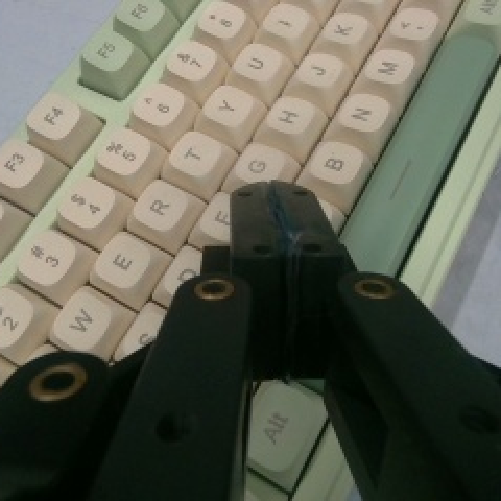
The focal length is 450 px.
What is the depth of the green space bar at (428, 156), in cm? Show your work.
Physical size ≈ 1.7 cm
Endpoints: (393, 139), (448, 166)
Size in the image = √((448 − 393)² + (166 − 139)²) = 61 px
Depth = focal length × physical size / size in the image = 450 × 1.7 / 61 = 12.5 cm
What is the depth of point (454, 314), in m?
0.134
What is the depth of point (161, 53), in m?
0.155
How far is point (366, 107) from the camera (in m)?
0.132
